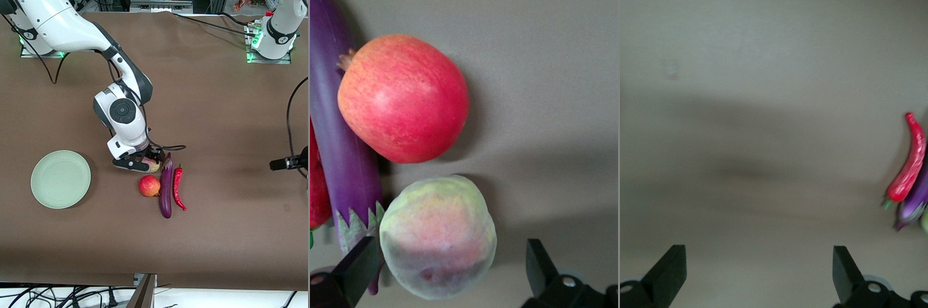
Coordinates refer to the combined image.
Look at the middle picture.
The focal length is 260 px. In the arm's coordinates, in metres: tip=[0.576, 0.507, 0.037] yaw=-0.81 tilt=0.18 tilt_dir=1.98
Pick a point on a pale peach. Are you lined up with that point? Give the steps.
Pale peach: pixel (439, 245)
Going straight down, the gripper lands at: (453, 243)
Gap right in the picture ≈ -0.003 m
Gap up in the picture ≈ 0.008 m
Picture right, in the arm's axes = (cos(yaw), sin(yaw)) = (cos(-0.81), sin(-0.81)) = (0.689, -0.724)
Picture up, in the arm's axes = (-sin(yaw), cos(yaw)) = (0.724, 0.689)
Move = gap right · picture right + gap up · picture up = -0.003 · (0.689, -0.724) + 0.008 · (0.724, 0.689) = (0.004, 0.008) m
New position = tip + move = (0.576, 0.507) + (0.004, 0.008) = (0.580, 0.515) m
Distance to move = √(0.004² + 0.008²) = 0.009 m
Lined up (within 0.02 m)? 0.009 < 0.02, so yes
